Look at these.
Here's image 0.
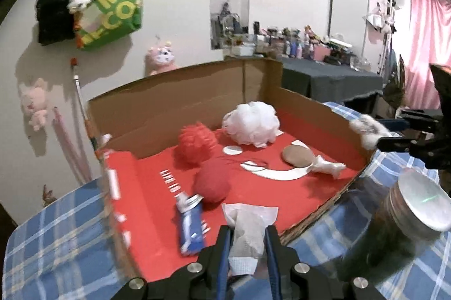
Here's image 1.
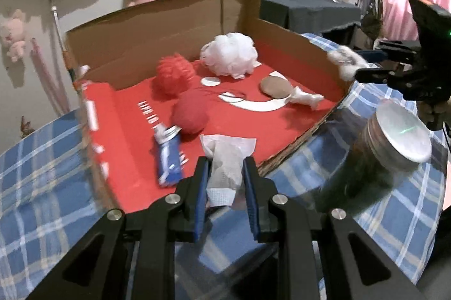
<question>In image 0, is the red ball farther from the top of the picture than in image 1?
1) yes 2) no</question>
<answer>1)</answer>
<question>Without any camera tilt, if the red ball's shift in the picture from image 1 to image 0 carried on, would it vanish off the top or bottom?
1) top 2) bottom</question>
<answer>2)</answer>
